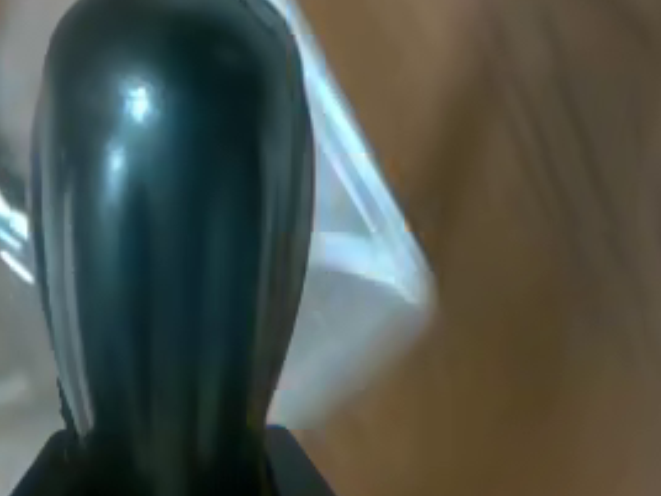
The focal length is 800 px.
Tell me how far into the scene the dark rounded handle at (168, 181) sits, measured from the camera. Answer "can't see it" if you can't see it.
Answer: 6.1cm
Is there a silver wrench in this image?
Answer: no
